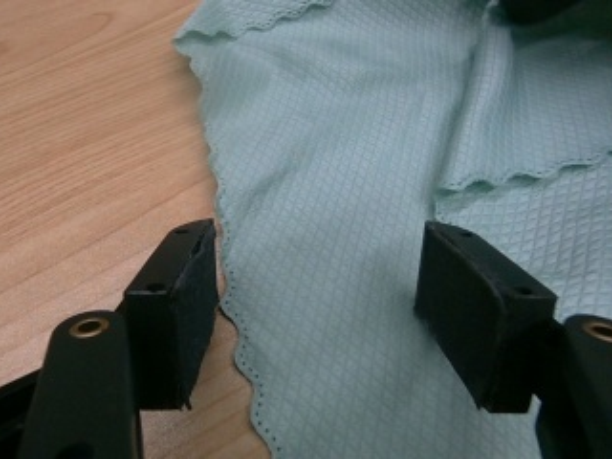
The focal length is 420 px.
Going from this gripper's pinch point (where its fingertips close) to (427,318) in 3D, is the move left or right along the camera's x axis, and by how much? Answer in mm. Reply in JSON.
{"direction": "right", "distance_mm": 26}

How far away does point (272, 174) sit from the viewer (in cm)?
13.0

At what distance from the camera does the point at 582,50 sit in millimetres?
164

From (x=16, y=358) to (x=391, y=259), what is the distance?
99mm

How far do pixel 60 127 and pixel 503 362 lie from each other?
14.4cm

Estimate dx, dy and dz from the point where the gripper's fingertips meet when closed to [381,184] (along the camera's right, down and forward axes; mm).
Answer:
(21, -21, 16)

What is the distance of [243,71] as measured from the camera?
0.153 metres

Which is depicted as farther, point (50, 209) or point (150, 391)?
point (50, 209)

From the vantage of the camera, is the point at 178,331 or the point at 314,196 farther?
the point at 314,196

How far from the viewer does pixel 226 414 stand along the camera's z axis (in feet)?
0.309

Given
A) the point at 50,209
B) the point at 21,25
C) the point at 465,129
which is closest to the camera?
the point at 50,209

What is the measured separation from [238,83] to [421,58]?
0.233 ft

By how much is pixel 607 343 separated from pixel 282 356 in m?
0.064

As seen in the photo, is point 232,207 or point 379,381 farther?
point 232,207

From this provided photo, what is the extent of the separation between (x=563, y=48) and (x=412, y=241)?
109 millimetres

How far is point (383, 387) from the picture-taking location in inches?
3.92

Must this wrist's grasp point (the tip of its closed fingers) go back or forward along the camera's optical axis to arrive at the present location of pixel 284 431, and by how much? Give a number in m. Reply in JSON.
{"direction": "back", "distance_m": 0.021}

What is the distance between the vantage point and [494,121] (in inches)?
5.64

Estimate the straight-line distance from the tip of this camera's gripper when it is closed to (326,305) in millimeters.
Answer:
13

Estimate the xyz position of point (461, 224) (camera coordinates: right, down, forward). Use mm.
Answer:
(40, -1, 109)

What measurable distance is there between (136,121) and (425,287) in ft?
0.353

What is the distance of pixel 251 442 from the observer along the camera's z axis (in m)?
0.091

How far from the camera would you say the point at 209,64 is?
152 millimetres

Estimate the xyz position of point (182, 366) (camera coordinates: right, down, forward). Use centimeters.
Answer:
(-2.1, 2.3, 6.9)

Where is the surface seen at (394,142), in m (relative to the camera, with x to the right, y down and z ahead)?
(0.029, -0.029, 0.139)

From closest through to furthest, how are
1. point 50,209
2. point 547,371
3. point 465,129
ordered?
point 547,371
point 50,209
point 465,129

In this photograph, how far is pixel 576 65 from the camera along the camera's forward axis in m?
0.161
